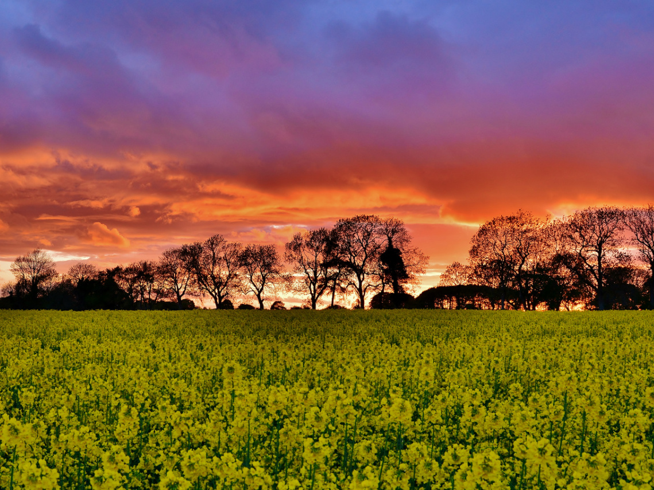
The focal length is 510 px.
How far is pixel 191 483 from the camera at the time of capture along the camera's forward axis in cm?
403

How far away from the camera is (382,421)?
597cm

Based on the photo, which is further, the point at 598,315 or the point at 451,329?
the point at 598,315

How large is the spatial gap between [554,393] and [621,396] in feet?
5.30

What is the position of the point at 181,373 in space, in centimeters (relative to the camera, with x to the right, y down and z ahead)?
(-294, 259, 995)

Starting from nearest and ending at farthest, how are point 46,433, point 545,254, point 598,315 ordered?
point 46,433
point 598,315
point 545,254

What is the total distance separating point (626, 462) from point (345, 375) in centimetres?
466

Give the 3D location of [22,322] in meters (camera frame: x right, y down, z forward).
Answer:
(-15.14, 3.88, 23.92)

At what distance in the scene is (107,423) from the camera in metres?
6.81

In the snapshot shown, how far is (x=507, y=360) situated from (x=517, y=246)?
2084 inches

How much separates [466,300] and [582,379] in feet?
225

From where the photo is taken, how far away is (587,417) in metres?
6.51

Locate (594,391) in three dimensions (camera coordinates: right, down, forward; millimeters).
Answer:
(3983, 2212, 7936)

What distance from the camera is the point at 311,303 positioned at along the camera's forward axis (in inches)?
2759

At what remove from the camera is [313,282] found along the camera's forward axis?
6946 centimetres

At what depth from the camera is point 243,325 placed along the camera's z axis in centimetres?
2309

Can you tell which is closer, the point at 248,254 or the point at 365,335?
the point at 365,335

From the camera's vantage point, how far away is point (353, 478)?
3.93 meters

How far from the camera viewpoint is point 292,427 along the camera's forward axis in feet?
18.3

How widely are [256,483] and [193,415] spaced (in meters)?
2.79

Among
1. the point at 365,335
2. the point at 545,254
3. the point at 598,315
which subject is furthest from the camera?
the point at 545,254

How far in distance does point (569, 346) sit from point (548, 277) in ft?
170
